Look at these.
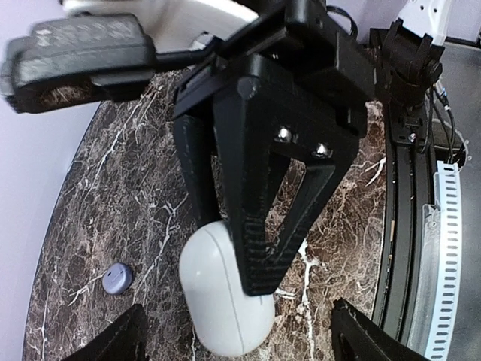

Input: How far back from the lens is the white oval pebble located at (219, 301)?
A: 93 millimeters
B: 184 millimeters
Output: A
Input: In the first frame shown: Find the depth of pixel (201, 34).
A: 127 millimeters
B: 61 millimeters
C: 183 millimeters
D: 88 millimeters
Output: D
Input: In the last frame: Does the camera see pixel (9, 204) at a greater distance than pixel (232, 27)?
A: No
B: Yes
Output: B
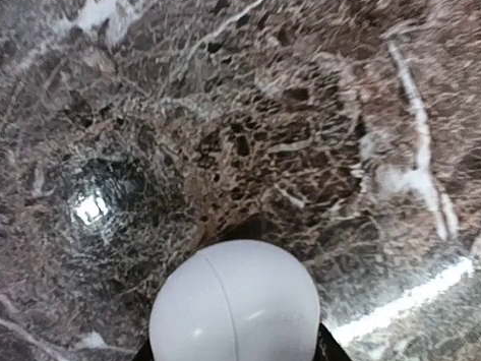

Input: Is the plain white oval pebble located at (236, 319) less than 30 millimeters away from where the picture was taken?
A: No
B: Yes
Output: A
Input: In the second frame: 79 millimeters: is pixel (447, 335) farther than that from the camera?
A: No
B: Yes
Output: B
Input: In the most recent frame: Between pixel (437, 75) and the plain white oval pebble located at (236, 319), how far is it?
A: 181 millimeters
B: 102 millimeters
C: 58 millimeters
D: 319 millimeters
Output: B
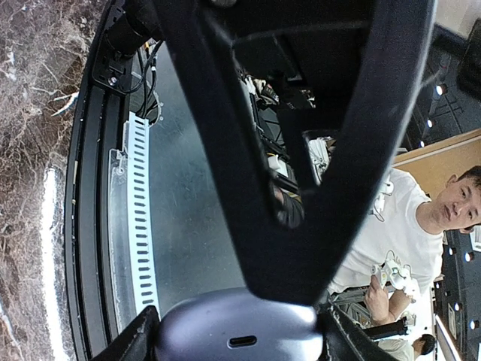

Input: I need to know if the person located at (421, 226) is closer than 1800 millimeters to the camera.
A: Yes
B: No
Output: A
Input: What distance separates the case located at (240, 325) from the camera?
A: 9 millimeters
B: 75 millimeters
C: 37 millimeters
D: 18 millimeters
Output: B
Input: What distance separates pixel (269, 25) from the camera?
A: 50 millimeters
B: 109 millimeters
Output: A
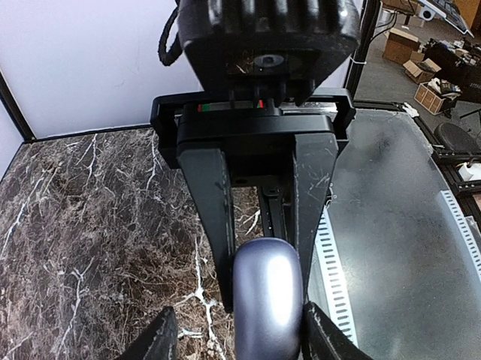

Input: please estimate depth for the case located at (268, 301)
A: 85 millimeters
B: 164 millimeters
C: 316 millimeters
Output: A
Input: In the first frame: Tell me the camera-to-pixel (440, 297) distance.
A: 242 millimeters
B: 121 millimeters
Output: A
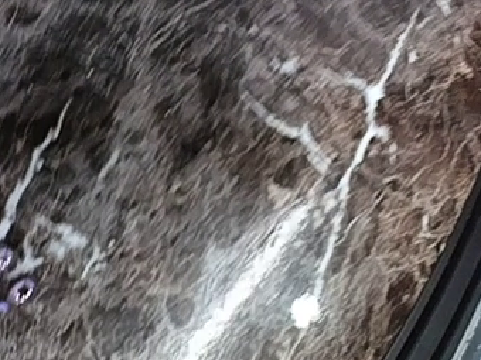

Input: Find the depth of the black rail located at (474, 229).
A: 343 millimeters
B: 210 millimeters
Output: A
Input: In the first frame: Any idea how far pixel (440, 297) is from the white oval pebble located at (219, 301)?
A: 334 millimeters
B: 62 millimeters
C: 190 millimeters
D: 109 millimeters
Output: A
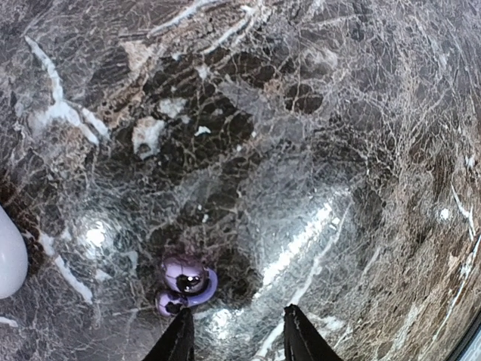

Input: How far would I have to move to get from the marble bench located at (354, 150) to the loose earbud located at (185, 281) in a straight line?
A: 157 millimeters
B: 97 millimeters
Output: B
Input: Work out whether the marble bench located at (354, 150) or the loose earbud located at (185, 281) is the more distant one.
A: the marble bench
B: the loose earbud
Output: A
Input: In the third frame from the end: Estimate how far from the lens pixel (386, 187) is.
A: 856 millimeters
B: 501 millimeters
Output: B
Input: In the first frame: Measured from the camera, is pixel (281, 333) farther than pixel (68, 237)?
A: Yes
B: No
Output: B
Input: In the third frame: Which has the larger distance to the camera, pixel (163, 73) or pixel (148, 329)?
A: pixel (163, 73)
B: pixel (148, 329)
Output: A
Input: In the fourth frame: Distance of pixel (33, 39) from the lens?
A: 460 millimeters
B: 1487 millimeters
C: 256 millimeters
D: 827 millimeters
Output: A
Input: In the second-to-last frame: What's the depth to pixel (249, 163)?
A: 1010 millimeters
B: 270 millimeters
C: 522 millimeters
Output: B
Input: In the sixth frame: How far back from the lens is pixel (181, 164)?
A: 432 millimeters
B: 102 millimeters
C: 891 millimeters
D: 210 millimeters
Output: B
